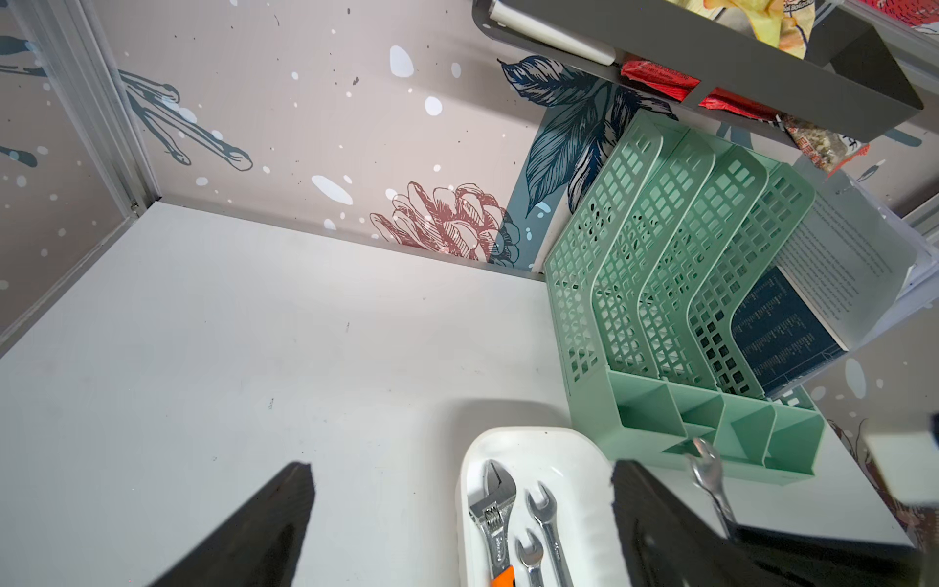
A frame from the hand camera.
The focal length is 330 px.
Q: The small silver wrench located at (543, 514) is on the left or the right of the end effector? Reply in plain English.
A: Relative to the end effector, the small silver wrench located at (543, 514) falls on the right.
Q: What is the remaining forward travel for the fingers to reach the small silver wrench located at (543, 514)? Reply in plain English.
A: Along the tool axis, the small silver wrench located at (543, 514) sits beyond the tool tip by 14.8 centimeters.
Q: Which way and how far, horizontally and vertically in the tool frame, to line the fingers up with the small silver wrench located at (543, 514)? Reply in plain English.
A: To center the small silver wrench located at (543, 514) on the tool axis, the gripper moves 8.4 centimeters to the right and 27.3 centimeters down.
